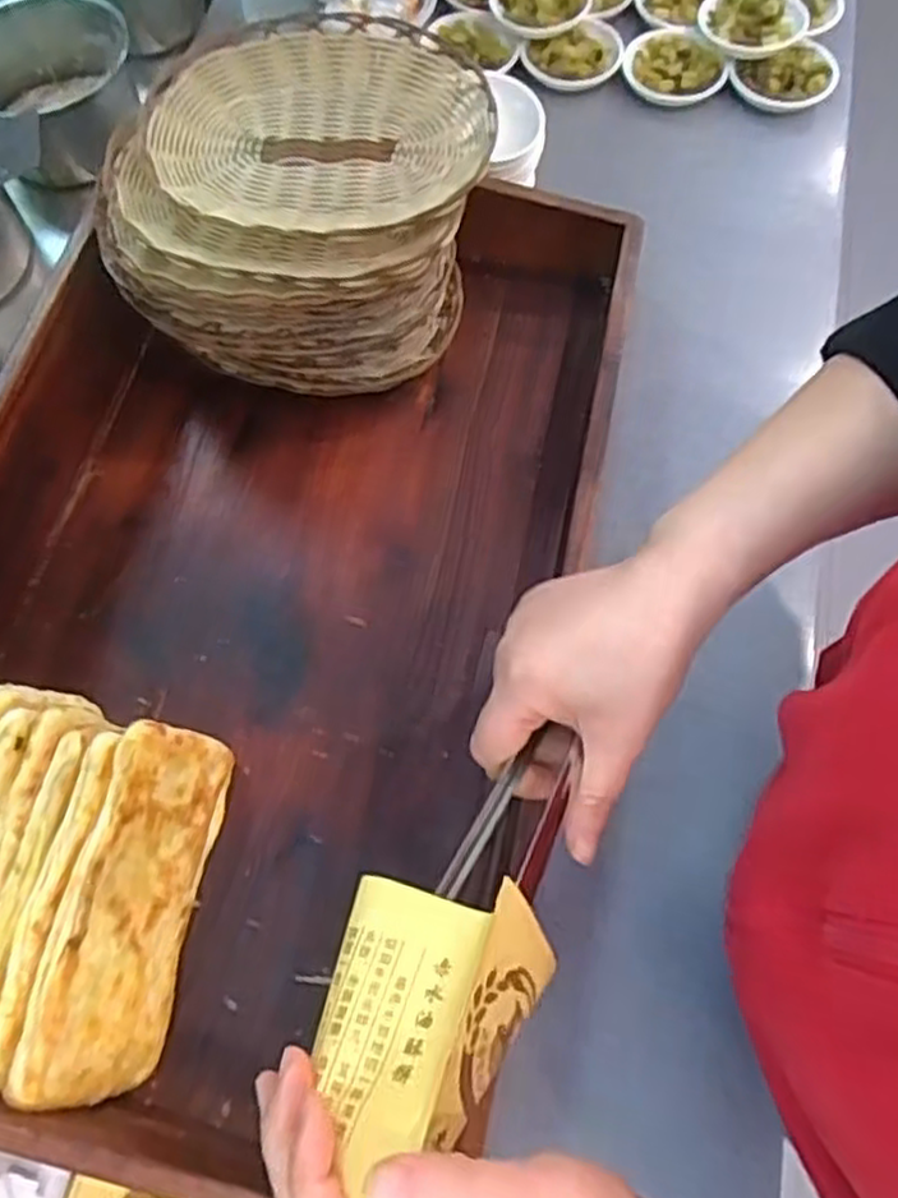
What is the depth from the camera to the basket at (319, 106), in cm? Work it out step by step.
Edge pixels: (144, 129), (496, 129)
Actual size across the view: about 21.9 cm
Size in pixels = 496 - 144 = 352 px
Focal length: about 860 px
Distance = focal length * actual size / size in pixels = 860 * 21.9 / 352 = 53.5 cm
